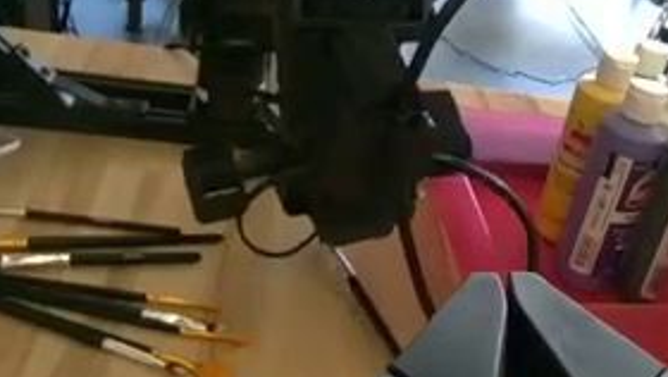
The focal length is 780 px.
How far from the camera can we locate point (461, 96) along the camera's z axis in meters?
0.831

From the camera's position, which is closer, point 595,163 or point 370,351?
point 370,351

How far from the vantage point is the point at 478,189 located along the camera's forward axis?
0.686 metres

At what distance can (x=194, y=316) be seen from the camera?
0.507m

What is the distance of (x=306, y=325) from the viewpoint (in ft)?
1.673

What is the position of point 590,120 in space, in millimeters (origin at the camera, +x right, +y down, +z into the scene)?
(189, -50, 551)

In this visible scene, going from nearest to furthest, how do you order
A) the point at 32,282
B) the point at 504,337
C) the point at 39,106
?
the point at 504,337, the point at 32,282, the point at 39,106

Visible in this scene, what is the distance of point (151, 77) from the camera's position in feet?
2.511

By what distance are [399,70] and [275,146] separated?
0.148 meters

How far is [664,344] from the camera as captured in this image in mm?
487

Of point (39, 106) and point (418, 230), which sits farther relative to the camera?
point (39, 106)

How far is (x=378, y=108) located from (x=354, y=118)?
0.012m

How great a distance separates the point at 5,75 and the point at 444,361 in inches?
25.18

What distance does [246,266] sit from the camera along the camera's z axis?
55.5 centimetres

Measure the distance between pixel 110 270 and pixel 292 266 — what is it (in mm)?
119

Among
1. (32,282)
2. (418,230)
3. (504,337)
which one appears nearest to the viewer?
(504,337)

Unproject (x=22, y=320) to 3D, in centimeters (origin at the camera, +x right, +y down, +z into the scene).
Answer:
(-18.1, 7.8, 48.9)

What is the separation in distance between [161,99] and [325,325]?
0.296 meters

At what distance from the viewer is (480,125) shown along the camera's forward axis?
66.9 cm

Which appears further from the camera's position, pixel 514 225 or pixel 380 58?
pixel 514 225

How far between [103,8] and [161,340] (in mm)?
2550

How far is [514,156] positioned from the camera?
2.242 feet

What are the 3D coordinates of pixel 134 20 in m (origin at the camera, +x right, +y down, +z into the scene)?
(-0.664, -0.574, 2.755)
